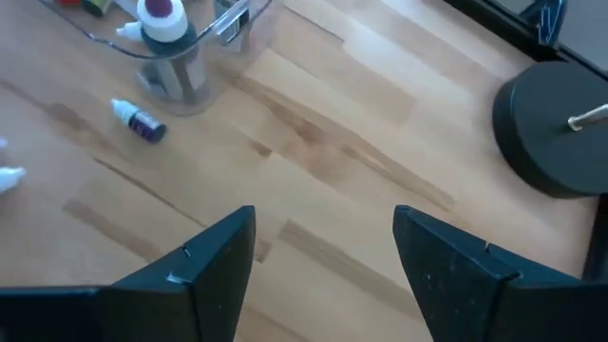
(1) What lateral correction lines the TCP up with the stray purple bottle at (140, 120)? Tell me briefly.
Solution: About 5.6 in to the left, I think.
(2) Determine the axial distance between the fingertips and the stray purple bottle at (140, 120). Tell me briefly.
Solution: The stray purple bottle at (140, 120) is 6.0 in ahead.
